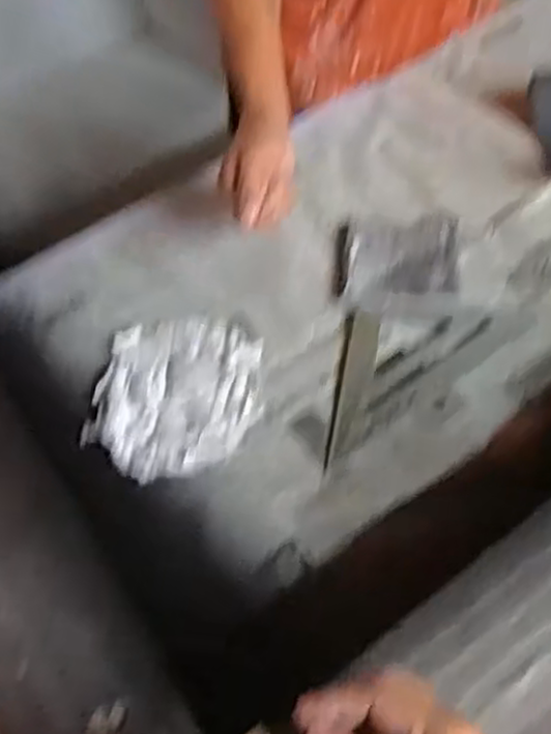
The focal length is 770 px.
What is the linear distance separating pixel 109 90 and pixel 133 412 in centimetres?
166.4

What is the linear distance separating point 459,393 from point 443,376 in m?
0.03

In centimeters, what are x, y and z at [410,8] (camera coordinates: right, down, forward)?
(16.2, -42.5, 90.9)

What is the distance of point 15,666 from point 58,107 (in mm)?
1877

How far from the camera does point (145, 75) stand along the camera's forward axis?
218.1 centimetres

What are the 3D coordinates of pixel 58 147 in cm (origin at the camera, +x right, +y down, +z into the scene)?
(-56.6, -58.3, 216.4)

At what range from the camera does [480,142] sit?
88.2 cm

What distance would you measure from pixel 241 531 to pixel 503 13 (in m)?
0.78

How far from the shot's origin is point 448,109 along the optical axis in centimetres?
92.7

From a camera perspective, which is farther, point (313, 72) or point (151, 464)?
point (313, 72)

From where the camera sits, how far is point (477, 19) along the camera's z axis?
1.01m

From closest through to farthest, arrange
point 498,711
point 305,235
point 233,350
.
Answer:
point 498,711, point 233,350, point 305,235

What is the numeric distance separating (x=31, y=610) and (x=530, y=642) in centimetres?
32.2

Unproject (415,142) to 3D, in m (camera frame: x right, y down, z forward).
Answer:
(0.166, -0.264, 0.896)

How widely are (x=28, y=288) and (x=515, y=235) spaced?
1.667 ft

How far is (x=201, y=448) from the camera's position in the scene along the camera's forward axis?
27.32 inches

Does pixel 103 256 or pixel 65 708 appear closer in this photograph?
pixel 65 708

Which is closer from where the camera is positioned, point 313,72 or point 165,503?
point 165,503

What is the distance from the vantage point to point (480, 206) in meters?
0.81

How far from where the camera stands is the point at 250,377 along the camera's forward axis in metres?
0.73

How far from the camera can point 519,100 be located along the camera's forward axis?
898 mm

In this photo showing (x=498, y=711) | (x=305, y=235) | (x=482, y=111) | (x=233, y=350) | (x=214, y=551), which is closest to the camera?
(x=498, y=711)

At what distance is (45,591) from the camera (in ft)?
1.74
